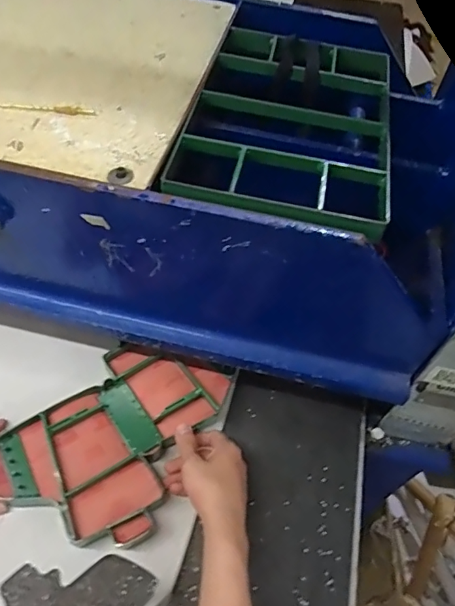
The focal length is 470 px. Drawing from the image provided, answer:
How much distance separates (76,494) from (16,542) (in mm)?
83

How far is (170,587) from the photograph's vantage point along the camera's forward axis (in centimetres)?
48.7

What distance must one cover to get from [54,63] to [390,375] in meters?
0.531

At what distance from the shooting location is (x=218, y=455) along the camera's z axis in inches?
20.71

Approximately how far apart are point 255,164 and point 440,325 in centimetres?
25.1

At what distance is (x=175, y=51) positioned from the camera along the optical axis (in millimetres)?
585

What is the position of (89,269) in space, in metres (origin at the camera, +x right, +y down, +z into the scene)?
(-0.202, -0.049, 0.692)

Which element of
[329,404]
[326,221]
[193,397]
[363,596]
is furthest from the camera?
[363,596]

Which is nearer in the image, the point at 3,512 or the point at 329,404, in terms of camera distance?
the point at 3,512

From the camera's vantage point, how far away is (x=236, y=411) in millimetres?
632

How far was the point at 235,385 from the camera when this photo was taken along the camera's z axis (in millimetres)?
643

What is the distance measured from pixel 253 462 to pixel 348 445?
5.12 inches

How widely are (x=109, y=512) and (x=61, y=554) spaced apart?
0.229 feet

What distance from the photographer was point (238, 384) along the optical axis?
648 mm

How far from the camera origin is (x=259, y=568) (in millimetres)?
530

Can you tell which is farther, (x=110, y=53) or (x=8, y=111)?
(x=110, y=53)

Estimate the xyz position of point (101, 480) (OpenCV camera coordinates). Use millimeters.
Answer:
(-145, 204, 543)

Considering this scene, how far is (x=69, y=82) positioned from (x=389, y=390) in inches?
19.89

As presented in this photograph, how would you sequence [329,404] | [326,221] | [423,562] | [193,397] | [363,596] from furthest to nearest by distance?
1. [423,562]
2. [363,596]
3. [329,404]
4. [193,397]
5. [326,221]

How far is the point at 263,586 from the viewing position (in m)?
0.520

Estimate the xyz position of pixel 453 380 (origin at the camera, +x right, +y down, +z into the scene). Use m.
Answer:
(0.251, 0.086, 0.523)

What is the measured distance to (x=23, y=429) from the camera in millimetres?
562

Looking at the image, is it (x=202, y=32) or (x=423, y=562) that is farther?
(x=423, y=562)
